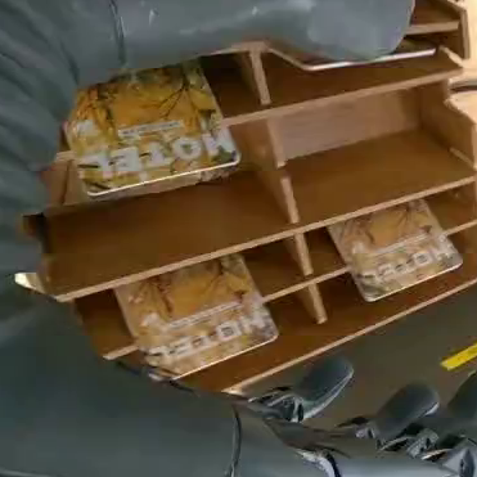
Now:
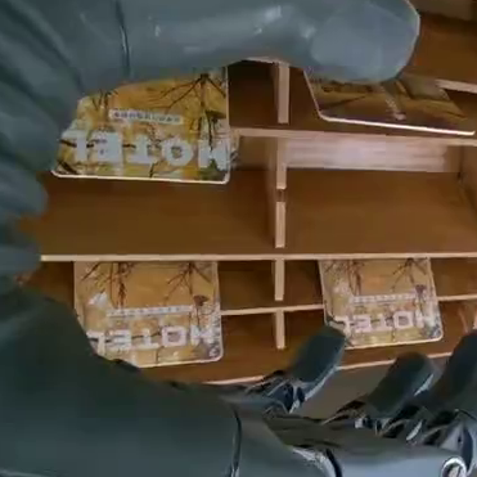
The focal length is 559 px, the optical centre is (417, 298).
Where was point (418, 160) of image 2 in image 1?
[382, 121]
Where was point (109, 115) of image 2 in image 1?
[119, 134]
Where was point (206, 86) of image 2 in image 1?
[191, 91]
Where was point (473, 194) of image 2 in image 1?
[440, 136]
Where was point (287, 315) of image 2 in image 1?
[319, 286]
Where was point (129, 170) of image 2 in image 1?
[152, 173]
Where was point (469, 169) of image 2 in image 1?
[429, 116]
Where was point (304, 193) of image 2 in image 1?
[296, 178]
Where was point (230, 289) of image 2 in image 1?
[263, 276]
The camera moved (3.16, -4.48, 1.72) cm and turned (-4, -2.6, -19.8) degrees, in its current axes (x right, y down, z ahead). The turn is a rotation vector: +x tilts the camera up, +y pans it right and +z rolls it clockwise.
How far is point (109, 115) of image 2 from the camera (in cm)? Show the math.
In image 1: (119, 134)
Lens distortion: small
Corrected for the turn = (119, 134) rotated by (4, 2.6, 19.8) degrees = (222, 6)
Parallax in x = 222 - 109 = 113 px
Pixels from centre = 222 - 417 = -195 px
Depth = (focal length × move right - pixels from centre × move ahead) / parallax = (559 × 3.16 - (-195) × 1.72) / 113 = (1766.44 - (-335.4)) / 113 = 2101.84 / 113 = 18.6 cm
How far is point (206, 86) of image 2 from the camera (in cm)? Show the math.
In image 1: (191, 91)
Lens distortion: small
Corrected for the turn = (191, 91) rotated by (4, 2.6, 19.8) degrees = (304, -13)
Parallax in y = -13 - 86 = -99 px
Pixels from centre = -13 - 298 = -311 px
Depth = (focal length × move down - pixels from centre × move ahead) / parallax = (559 × (-4.48) - (-311) × 1.72) / (-99) = (-2504.32 - (-534.92)) / (-99) = -1969.4 / (-99) = 19.9 cm
